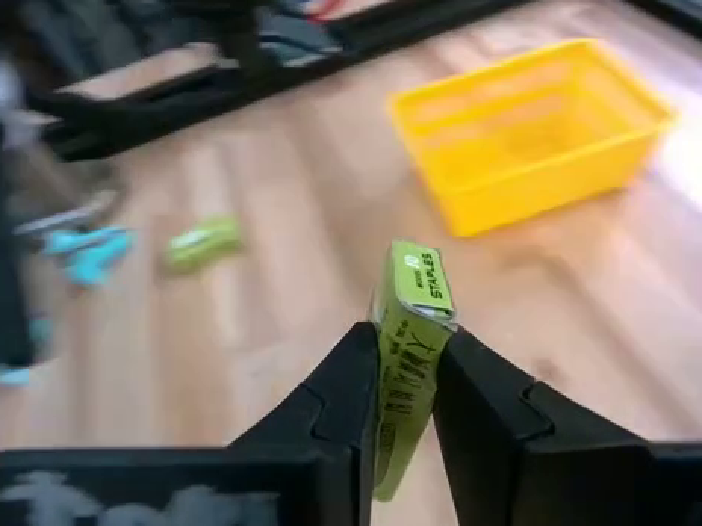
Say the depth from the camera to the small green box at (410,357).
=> Roughly 3.6in from the viewpoint.
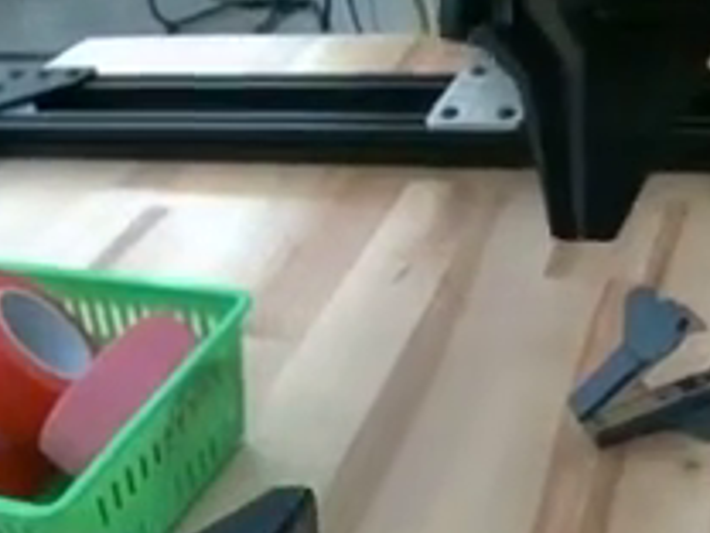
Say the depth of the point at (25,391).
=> Roughly 14.8in from the viewpoint.
